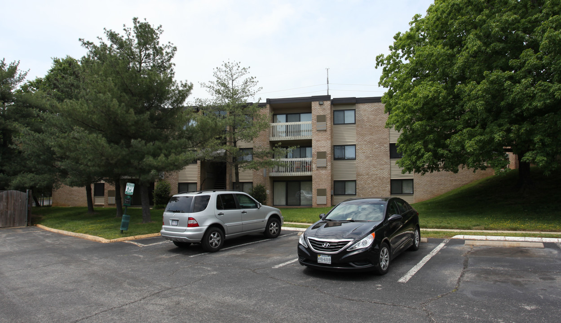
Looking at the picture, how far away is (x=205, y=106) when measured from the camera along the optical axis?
870 inches

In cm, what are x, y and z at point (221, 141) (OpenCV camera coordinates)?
(-370, -125, 2097)

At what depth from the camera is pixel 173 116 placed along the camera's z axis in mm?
16297

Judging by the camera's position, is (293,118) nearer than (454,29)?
No

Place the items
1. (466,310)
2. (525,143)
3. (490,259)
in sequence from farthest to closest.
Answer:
(525,143) → (490,259) → (466,310)

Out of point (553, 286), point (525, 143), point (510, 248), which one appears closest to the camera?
point (553, 286)

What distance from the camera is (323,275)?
6.61 meters

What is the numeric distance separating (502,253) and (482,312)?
183 inches

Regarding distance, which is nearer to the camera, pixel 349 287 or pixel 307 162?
pixel 349 287

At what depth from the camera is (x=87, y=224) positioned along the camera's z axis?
1712cm

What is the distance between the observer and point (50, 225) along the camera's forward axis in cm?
1733

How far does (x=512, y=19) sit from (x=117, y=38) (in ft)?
54.4

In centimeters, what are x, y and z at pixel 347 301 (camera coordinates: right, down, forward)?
(101, 213, 510)

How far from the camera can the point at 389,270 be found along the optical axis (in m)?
6.85

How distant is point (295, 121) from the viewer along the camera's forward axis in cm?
2642

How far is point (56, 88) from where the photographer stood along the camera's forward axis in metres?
24.7

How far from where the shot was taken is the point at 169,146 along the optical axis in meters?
14.9

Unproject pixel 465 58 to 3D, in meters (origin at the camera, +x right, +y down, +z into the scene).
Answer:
(7.57, -4.23, 13.80)

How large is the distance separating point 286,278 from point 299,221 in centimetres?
972

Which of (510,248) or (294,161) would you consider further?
(294,161)

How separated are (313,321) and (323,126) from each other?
2066 centimetres

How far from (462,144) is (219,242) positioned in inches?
422

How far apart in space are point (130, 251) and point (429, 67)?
1454 centimetres
